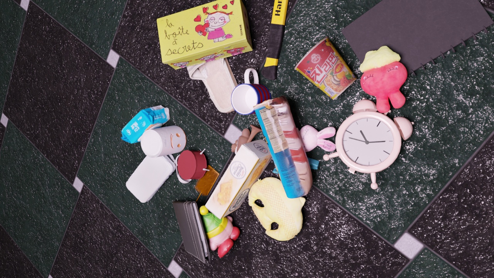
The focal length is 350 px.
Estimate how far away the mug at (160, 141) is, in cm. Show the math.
Edges: (140, 145), (186, 137)
Actual size ≈ 13.3 cm
Size in pixels = sqrt((186 - 140)^2 + (145 - 137)^2) = 47 px
Depth = focal length * actual size / size in pixels = 350 * 13.3 / 47 = 99.0 cm
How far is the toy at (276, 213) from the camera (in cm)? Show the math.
Edges: (276, 178), (277, 240)
Actual size ≈ 15.7 cm
Size in pixels = sqrt((277 - 276)^2 + (240 - 178)^2) = 62 px
Depth = focal length * actual size / size in pixels = 350 * 15.7 / 62 = 88.6 cm
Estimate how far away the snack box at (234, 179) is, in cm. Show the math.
Edges: (264, 140), (215, 215)
Actual size ≈ 23.1 cm
Size in pixels = sqrt((264 - 215)^2 + (215 - 140)^2) = 90 px
Depth = focal length * actual size / size in pixels = 350 * 23.1 / 90 = 89.8 cm
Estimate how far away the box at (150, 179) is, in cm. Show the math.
Edges: (167, 155), (133, 195)
Actual size ≈ 16.1 cm
Size in pixels = sqrt((167 - 133)^2 + (195 - 155)^2) = 52 px
Depth = focal length * actual size / size in pixels = 350 * 16.1 / 52 = 108.4 cm
